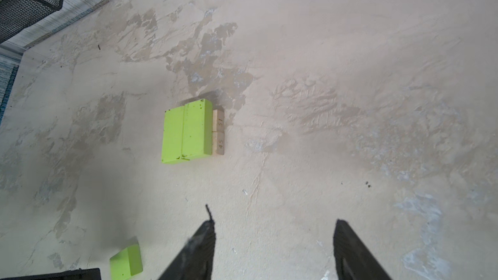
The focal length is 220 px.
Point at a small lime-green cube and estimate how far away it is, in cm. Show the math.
Position in the image: (126, 260)
Endpoints: (118, 252), (132, 276)
Size in the image = sqrt((132 - 118)^2 + (276 - 252)^2) = 28 px
Real size ≈ 3.2 cm
Depth = focal length * real size / size in the image = 220 * 3.2 / 28 = 25.1 cm
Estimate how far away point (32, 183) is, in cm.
38.9
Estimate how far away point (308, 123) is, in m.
0.23
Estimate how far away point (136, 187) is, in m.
0.29
